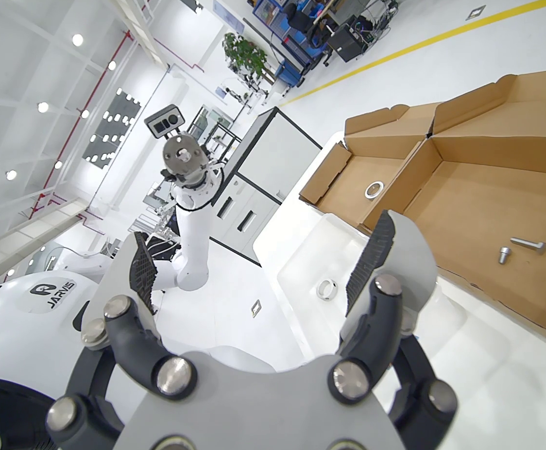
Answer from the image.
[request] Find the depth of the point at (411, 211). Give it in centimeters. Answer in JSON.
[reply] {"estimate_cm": 47}
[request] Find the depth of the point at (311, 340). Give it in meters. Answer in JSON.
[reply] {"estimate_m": 0.41}
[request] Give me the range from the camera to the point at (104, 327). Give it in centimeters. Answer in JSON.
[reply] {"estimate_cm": 7}
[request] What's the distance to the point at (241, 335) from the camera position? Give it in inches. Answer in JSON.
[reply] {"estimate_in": 84}
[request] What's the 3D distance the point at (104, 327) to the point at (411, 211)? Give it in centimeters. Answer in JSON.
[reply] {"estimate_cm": 52}
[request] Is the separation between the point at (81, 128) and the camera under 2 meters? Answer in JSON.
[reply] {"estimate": false}
